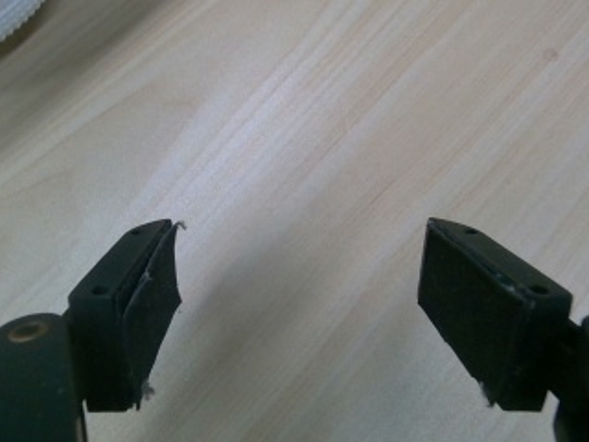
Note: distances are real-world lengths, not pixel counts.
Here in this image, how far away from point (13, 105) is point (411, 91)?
15.4 cm

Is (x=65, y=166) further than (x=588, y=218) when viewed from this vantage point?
No

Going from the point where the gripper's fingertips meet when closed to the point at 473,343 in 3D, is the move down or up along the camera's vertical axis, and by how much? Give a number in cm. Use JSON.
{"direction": "down", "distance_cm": 1.7}

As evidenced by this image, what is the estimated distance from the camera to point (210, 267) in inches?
5.47

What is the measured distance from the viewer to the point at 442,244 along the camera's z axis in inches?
3.72

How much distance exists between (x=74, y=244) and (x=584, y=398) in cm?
14.2

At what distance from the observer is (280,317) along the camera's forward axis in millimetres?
139

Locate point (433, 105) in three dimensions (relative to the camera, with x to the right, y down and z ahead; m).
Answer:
(0.054, -0.045, 0.163)

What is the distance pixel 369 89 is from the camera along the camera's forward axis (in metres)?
0.161

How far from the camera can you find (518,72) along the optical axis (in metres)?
0.170

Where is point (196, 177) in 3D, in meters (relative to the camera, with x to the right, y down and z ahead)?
(-0.036, -0.016, 0.145)

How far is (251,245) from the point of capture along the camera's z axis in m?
0.142

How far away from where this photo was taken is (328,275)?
14.4 centimetres

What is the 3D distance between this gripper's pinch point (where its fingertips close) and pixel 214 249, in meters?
0.039

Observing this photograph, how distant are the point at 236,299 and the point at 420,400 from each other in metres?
0.072

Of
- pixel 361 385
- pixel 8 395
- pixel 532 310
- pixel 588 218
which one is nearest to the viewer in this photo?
pixel 8 395

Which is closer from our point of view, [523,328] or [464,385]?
[523,328]

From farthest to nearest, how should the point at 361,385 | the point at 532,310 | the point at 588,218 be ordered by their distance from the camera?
1. the point at 588,218
2. the point at 361,385
3. the point at 532,310

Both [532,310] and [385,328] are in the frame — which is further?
[385,328]

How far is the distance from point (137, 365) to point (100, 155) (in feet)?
0.315

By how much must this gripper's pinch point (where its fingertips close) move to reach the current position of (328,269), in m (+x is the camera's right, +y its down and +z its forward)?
(0.012, 0.010, 0.030)

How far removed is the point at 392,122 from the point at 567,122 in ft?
0.234

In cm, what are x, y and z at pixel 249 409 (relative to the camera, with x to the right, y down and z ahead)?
(-1.5, 6.3, 13.2)

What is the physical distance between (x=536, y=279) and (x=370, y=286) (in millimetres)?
73

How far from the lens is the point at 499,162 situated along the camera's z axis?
0.161 metres

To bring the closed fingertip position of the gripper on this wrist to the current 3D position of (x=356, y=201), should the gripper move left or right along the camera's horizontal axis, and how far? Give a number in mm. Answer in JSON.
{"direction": "right", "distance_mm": 23}

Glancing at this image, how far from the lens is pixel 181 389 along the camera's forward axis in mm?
130
